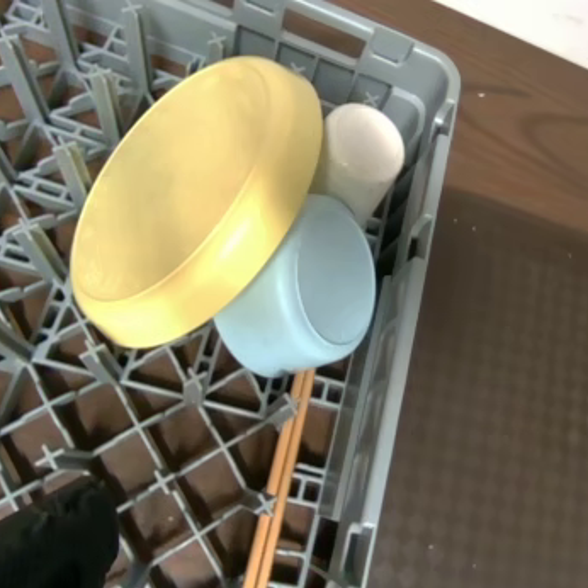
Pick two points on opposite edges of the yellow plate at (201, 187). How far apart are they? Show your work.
Real span ≈ 16.4 cm
Edge pixels: (99, 327), (290, 72)
Span in the image = sqrt((290 - 99)^2 + (327 - 72)^2) = 319 px
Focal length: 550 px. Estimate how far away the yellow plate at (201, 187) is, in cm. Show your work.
Depth = focal length * real span / span in the image = 550 * 16.4 / 319 = 28.3 cm
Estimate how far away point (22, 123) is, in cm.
37.7
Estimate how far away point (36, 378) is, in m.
0.337
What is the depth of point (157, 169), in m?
0.310
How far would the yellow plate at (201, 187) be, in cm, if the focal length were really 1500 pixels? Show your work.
Depth = focal length * real span / span in the image = 1500 * 16.4 / 319 = 77.1 cm
